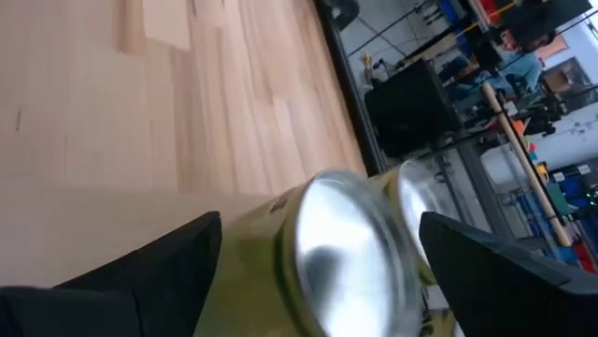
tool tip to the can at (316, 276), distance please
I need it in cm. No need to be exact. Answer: That's about 2 centimeters.
